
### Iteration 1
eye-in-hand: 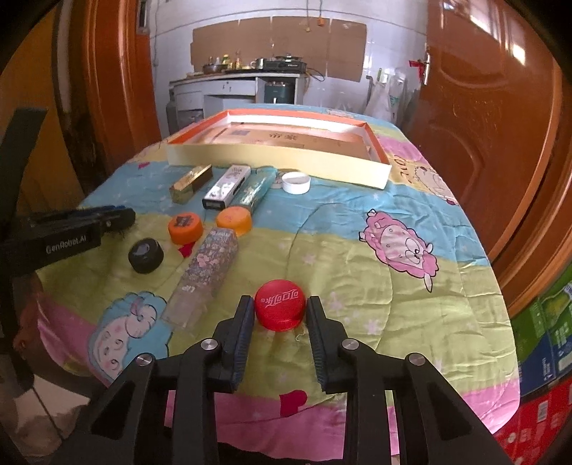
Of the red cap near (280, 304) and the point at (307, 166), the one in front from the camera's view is the red cap near (280, 304).

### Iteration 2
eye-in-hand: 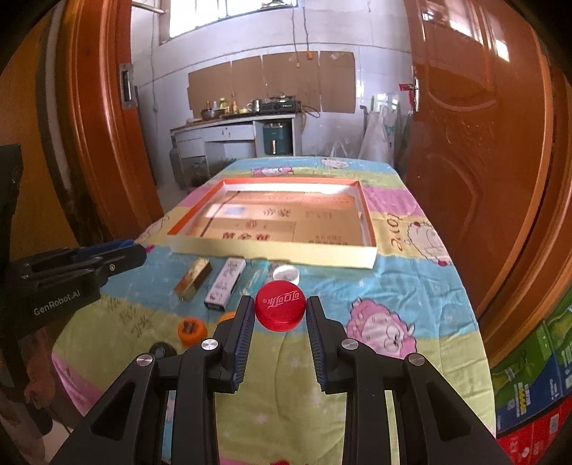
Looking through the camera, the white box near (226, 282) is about 25.3 cm away.
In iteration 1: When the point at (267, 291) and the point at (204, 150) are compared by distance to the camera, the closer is the point at (267, 291).

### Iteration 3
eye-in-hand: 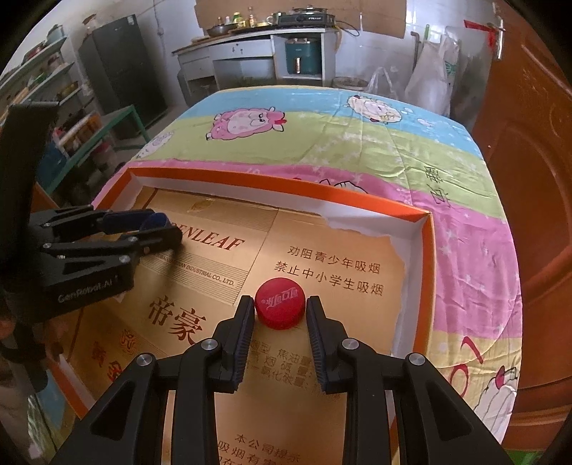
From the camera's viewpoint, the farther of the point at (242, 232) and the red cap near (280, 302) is the point at (242, 232).
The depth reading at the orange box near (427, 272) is 11.0 cm.
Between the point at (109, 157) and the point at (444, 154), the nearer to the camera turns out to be the point at (444, 154).
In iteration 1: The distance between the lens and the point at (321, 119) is 39.3 cm.
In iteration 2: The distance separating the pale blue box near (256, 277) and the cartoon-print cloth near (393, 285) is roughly 16.5 cm.

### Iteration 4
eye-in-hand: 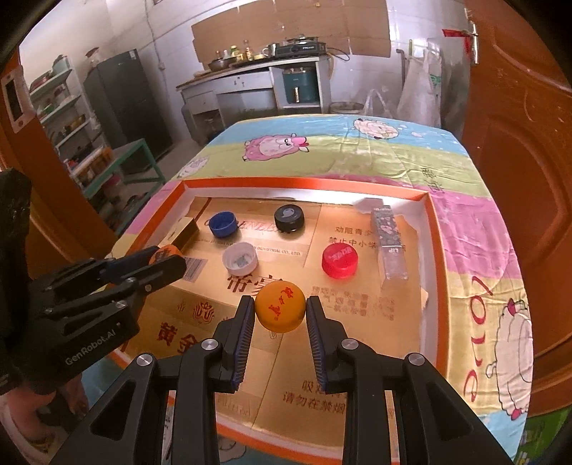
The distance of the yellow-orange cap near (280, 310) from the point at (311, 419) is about 8.3 cm.
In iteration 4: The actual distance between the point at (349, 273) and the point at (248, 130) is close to 40.8 cm.
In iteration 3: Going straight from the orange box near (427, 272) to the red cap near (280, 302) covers 8.9 cm.
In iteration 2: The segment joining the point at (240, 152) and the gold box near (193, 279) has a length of 207.0 cm.
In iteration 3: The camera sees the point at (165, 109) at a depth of 202.8 cm.
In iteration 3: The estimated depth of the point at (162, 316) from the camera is 13.3 cm.
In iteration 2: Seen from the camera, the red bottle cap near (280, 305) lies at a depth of 12.0 cm.
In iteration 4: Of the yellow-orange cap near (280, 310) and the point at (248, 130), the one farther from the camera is the point at (248, 130).
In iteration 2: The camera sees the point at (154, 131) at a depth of 226.8 cm.
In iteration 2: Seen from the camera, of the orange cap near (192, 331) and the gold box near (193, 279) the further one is the gold box.
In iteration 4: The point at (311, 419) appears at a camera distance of 11.2 cm.
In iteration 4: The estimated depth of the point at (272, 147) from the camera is 35.5 cm.
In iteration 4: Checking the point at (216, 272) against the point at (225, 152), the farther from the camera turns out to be the point at (225, 152).
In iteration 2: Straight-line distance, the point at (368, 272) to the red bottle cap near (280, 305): 17.4 cm.
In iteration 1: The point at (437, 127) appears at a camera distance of 63.7 cm.
